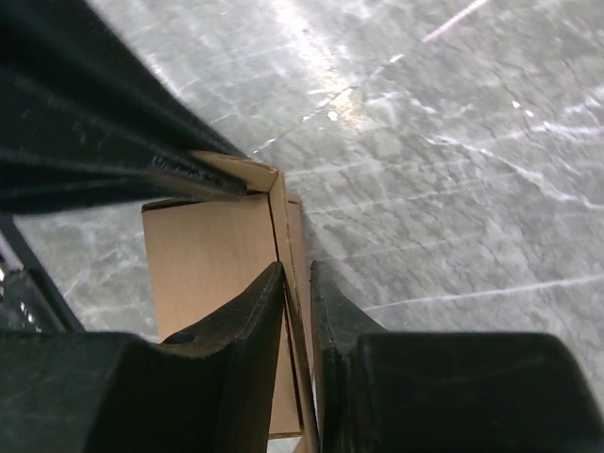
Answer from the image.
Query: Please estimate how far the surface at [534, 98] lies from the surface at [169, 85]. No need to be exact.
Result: About 25 centimeters
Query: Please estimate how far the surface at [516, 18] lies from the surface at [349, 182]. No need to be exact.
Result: About 15 centimeters
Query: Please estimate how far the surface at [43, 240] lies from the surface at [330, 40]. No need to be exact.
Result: About 27 centimeters
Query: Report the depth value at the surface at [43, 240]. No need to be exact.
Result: About 29 centimeters
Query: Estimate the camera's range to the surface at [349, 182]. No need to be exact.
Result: About 26 centimeters
